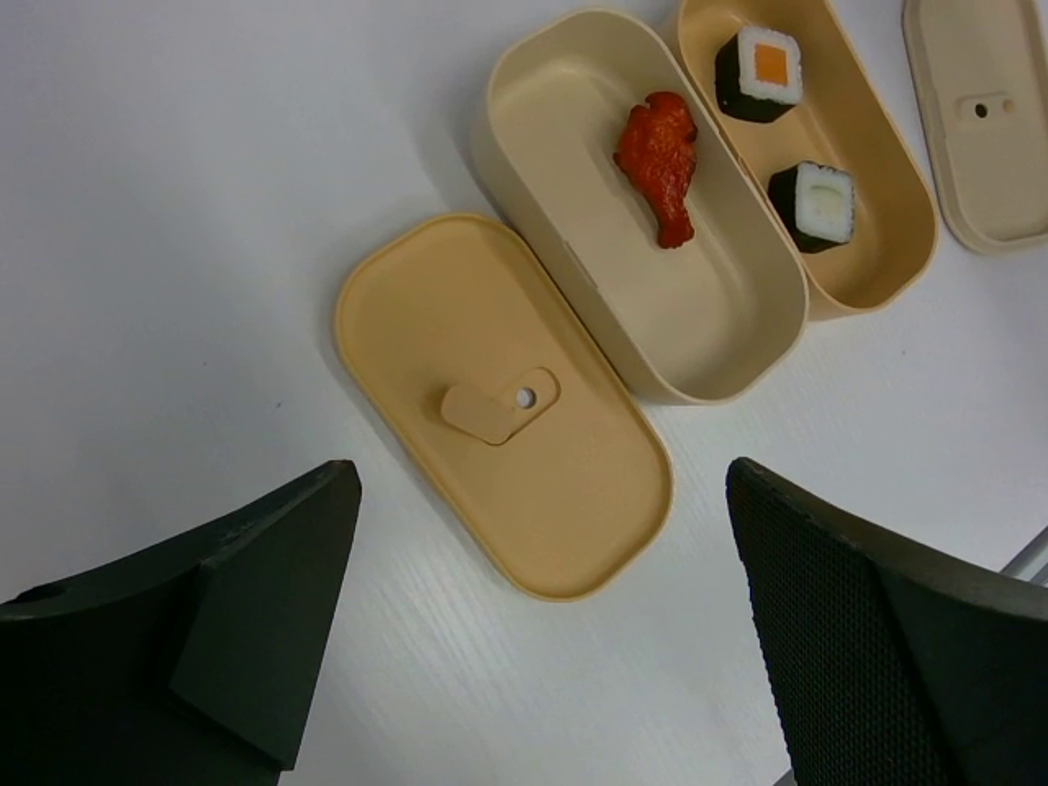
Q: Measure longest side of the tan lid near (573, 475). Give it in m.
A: About 0.187 m
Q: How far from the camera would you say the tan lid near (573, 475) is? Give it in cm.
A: About 30.8 cm
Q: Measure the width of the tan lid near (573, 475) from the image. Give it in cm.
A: About 10.2 cm
